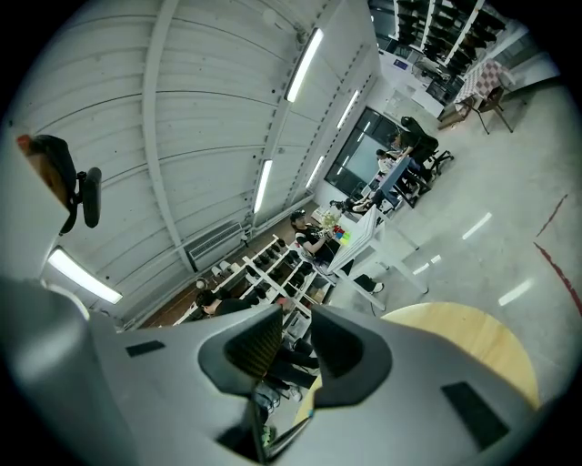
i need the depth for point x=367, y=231 about 3 ft
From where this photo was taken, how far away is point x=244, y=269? about 9 ft
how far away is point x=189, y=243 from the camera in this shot about 7 ft
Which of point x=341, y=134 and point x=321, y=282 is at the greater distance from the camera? point x=341, y=134
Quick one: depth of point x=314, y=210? about 18 ft
